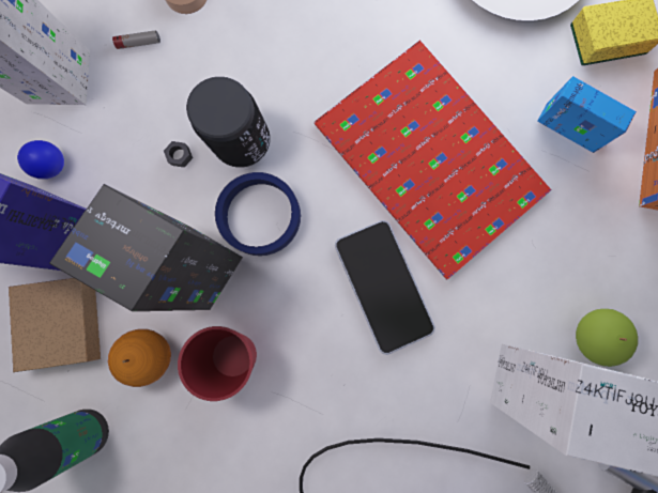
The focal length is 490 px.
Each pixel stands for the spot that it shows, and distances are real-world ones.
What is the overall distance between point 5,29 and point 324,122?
1.008 feet

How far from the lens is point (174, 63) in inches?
24.04

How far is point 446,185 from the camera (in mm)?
567

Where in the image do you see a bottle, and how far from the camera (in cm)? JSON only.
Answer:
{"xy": [39, 455], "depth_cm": 45.3}

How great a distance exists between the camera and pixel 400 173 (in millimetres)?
571

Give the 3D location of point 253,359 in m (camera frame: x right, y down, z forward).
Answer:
(-0.073, 0.111, 0.493)

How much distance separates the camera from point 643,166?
1.858 ft

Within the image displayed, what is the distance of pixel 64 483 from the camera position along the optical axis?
55.8 cm

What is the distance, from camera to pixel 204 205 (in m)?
0.588

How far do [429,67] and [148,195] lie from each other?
36.3 centimetres

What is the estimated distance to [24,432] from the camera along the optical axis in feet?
1.529

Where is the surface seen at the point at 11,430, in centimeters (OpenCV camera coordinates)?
(-33.7, 19.7, 56.7)

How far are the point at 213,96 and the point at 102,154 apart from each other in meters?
0.185

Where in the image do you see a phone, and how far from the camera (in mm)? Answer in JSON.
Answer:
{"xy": [384, 287], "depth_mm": 558}

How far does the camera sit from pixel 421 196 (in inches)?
22.32

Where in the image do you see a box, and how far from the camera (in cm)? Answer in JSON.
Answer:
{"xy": [585, 116], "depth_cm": 51.5}
